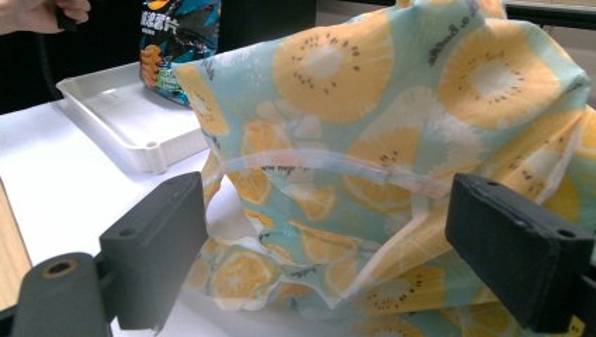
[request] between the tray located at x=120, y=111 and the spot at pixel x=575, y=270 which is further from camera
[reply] The tray located at x=120, y=111
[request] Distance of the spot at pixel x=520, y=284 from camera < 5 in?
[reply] Yes
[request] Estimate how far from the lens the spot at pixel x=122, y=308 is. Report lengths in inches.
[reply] 2.7 in
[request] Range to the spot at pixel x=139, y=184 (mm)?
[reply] 343 mm
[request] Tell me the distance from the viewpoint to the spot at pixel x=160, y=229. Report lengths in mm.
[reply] 71 mm
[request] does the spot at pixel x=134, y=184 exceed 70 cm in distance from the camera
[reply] No
